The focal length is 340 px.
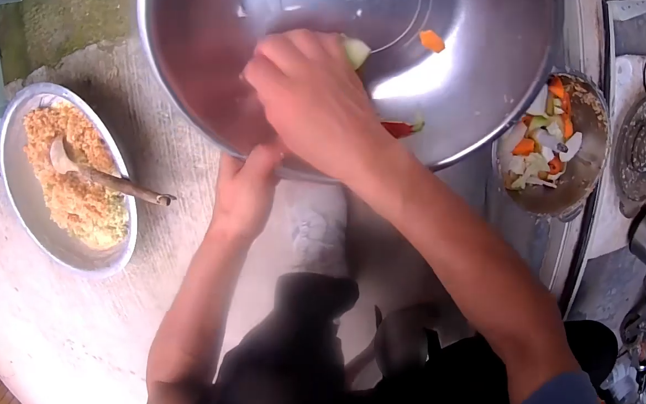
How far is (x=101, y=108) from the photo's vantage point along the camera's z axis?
52.1 cm

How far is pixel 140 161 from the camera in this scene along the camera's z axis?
0.558 meters

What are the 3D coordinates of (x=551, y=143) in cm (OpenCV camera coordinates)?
(25.9, -5.8, 31.9)

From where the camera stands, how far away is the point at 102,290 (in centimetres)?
72.3

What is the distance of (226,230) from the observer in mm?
292

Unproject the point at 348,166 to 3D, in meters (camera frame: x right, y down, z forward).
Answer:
(0.019, -0.026, 0.256)

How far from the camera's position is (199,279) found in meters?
0.308

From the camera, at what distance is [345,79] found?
255 millimetres

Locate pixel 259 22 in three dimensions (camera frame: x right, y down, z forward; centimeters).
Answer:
(-5.6, -15.6, 26.5)

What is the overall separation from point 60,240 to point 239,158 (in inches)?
23.18

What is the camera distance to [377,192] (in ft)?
0.833

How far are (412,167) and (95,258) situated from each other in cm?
63.6

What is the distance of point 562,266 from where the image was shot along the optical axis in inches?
17.90

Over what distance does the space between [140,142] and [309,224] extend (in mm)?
337

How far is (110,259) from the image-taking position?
0.553 m
